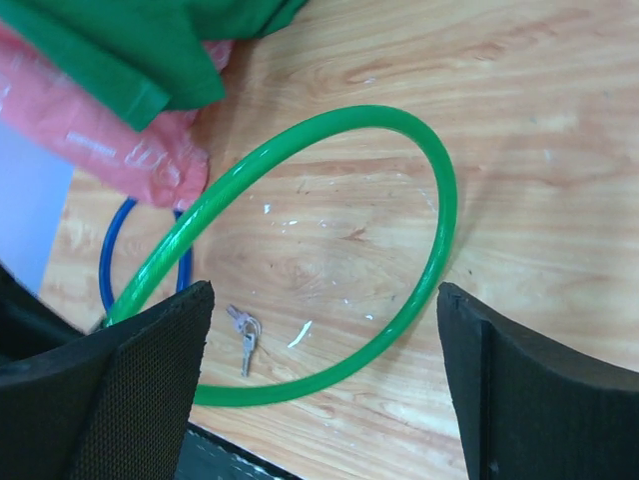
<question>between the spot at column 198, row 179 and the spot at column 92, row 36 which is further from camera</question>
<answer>spot at column 198, row 179</answer>
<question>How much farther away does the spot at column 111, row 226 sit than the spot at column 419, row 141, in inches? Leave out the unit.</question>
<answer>14.1</answer>
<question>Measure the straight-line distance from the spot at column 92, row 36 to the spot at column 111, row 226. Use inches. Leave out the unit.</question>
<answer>12.1</answer>
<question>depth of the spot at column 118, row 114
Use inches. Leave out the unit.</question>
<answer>15.8</answer>
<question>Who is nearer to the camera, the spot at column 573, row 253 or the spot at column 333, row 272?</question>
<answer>spot at column 573, row 253</answer>
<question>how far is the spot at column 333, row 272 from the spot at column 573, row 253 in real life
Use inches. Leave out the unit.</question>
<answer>7.4</answer>
